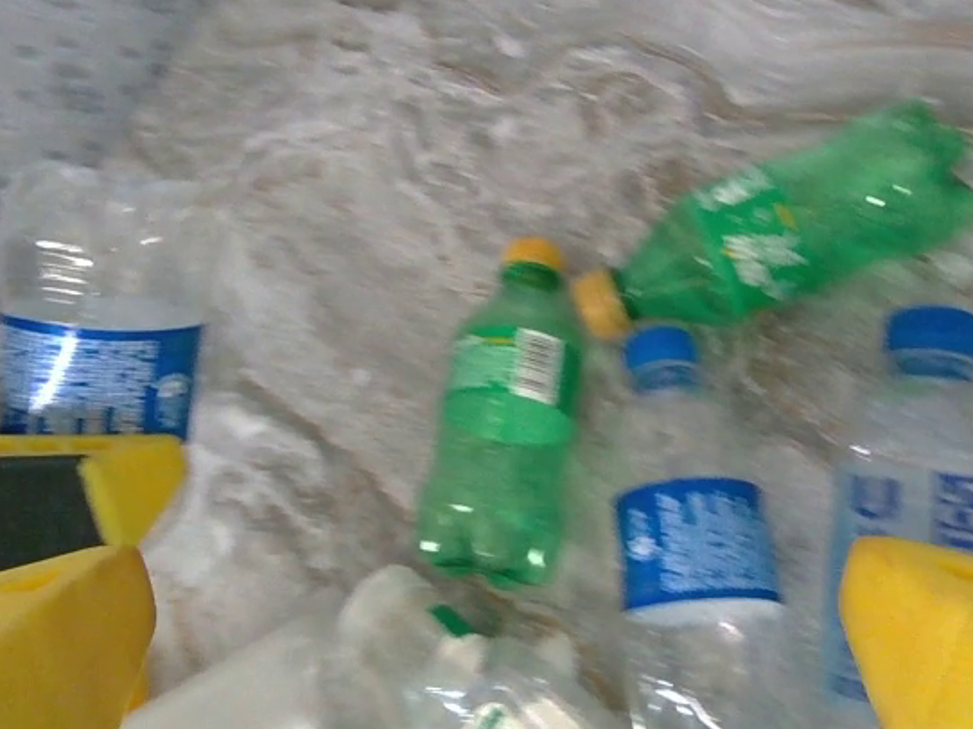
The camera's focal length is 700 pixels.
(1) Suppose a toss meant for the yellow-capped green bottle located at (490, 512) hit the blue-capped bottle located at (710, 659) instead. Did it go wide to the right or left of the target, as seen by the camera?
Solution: right
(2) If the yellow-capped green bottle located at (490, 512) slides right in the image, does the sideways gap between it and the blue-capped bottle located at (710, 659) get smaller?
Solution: yes
